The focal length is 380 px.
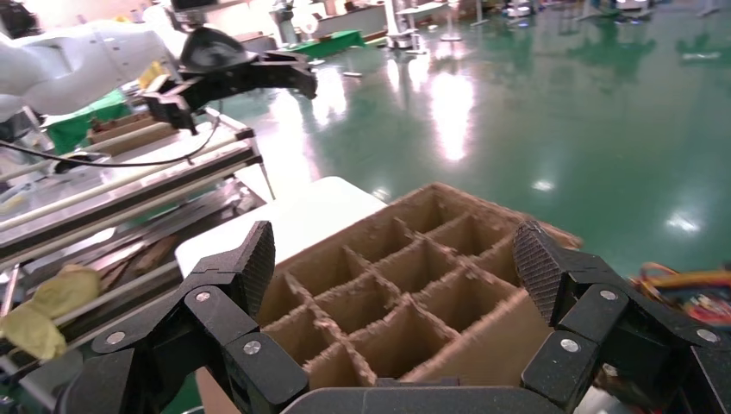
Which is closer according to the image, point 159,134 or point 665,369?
point 665,369

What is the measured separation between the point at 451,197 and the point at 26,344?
5.086 feet

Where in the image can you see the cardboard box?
(414, 293)

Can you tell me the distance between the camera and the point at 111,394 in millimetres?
71

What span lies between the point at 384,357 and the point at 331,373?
7.0 centimetres

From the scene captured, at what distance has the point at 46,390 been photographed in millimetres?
1466

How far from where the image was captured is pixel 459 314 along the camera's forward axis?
1.599 feet

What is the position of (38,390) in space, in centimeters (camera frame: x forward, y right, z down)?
(141.3, -124.8, 67.8)

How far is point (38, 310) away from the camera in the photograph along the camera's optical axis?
133.8cm

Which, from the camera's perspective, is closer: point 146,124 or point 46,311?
point 46,311

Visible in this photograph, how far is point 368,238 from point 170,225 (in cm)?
165.1

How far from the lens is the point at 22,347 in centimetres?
127.8

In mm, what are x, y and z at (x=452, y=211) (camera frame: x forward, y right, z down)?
(610, 136, 1)

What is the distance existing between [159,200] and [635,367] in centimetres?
152.7

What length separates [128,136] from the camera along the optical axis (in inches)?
69.41

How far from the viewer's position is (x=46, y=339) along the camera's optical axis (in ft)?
4.278

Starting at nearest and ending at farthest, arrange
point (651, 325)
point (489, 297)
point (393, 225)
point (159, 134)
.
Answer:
1. point (651, 325)
2. point (489, 297)
3. point (393, 225)
4. point (159, 134)

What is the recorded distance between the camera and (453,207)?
605 mm
